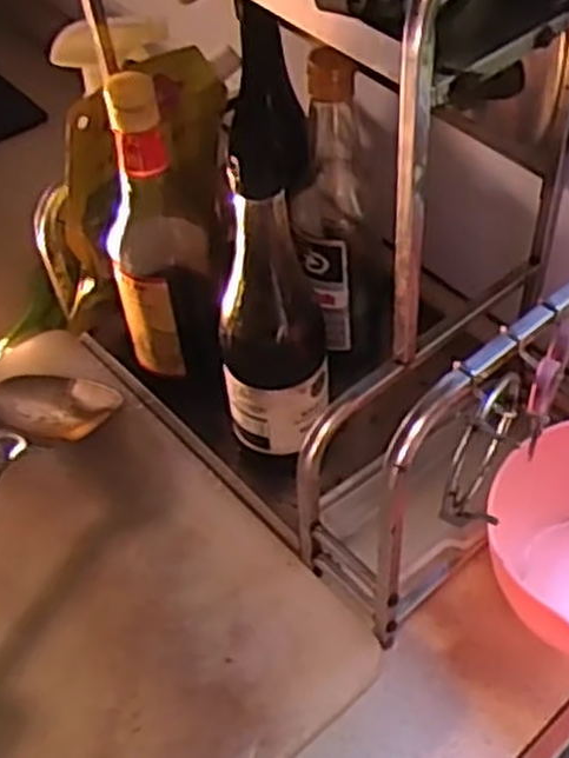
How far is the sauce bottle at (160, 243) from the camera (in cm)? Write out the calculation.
Opposite edges: (138, 70), (170, 378)
Actual size ≈ 20.1 cm
Size in pixels = √((170 - 138)² + (378 - 70)²) = 310 px
Focal length ≈ 900 px
Depth = focal length · actual size / size in pixels = 900 · 20.1 / 310 = 58.4 cm
